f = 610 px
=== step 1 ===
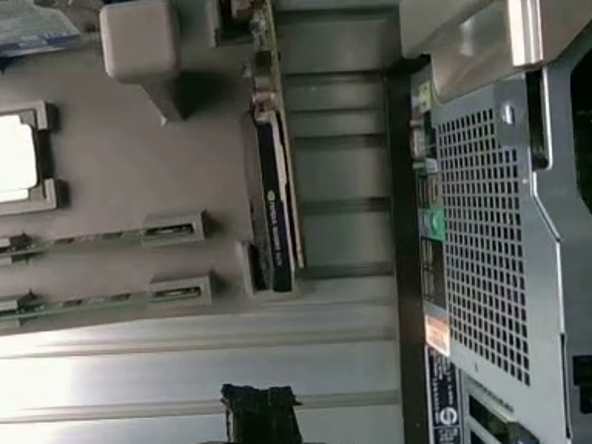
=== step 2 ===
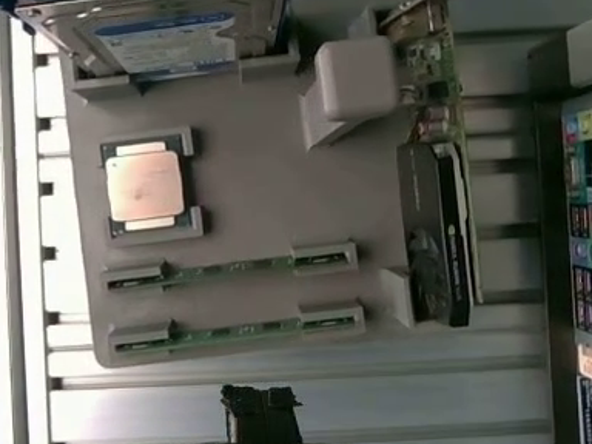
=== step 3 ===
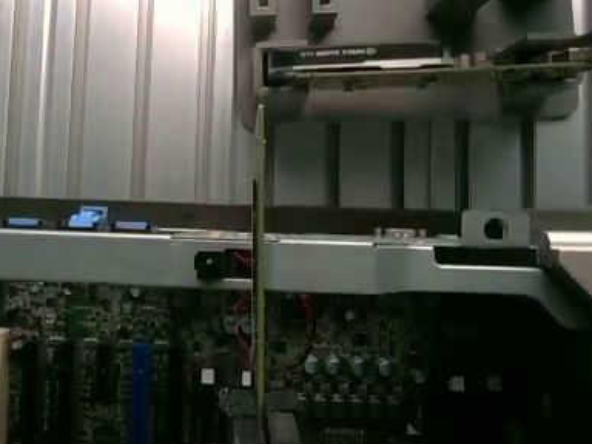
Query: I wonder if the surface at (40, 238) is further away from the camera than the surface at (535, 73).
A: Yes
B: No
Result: B: No
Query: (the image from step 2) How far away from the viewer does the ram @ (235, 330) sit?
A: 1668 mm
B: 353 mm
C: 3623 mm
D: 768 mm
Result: B: 353 mm
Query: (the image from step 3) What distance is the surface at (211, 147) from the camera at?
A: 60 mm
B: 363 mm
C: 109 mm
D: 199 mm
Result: B: 363 mm
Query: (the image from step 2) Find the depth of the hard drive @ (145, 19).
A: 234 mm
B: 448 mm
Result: A: 234 mm
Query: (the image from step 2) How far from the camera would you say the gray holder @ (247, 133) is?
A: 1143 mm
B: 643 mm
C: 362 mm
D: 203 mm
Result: C: 362 mm
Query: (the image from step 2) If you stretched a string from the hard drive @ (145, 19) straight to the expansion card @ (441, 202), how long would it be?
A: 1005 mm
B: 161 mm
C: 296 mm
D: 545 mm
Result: B: 161 mm
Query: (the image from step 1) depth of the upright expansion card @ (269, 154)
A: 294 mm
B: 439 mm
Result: A: 294 mm
